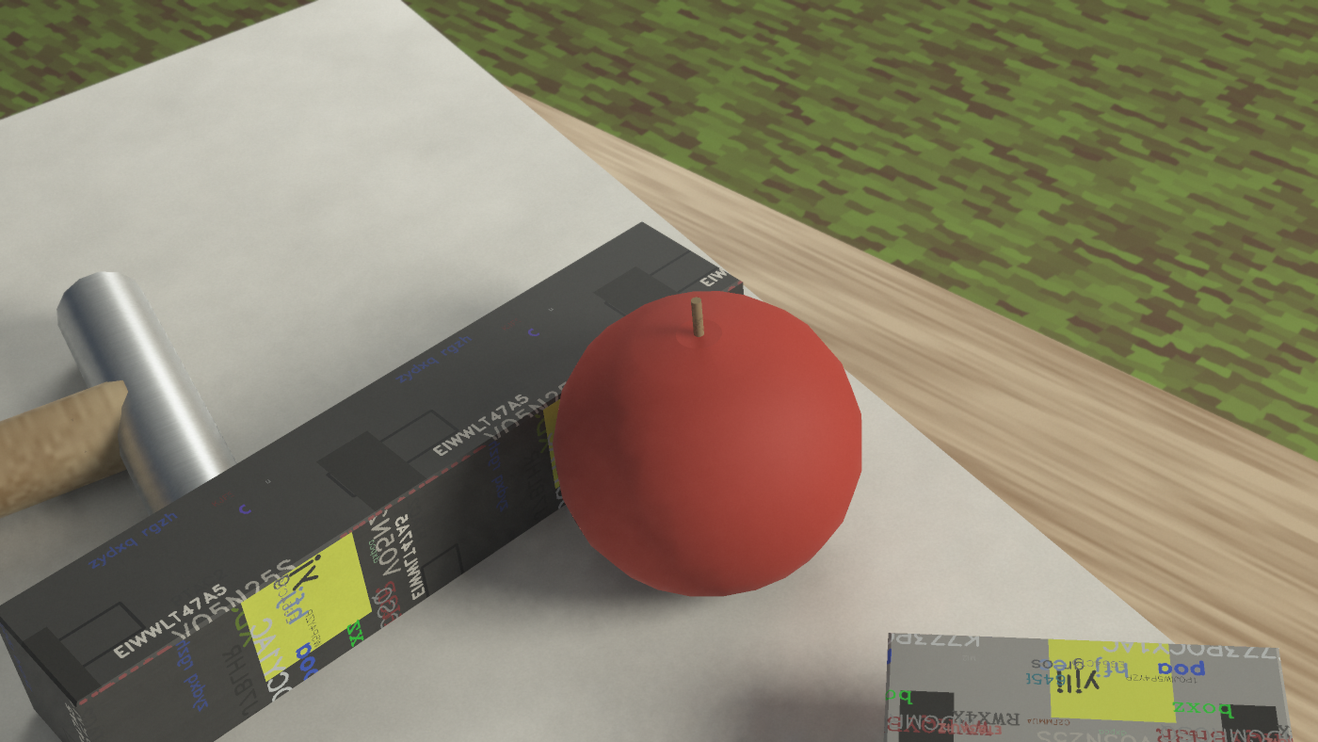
> Tell me the distance from the viewpoint to pixel column 106, row 234.
25.2 inches.
> Tell me the distance from the viewpoint to the box at column 329, row 521.
18.7 inches.
> Tell me the distance from the viewpoint to the hammer at column 117, row 411.
21.1 inches.
> Tell me the distance from the viewpoint to pixel column 843, row 346.
22.4 inches.
> Tell me the distance from the viewpoint to pixel column 37, row 28.
80.6 inches.
> Tell me the distance from the viewpoint to pixel column 281, row 733.
18.7 inches.
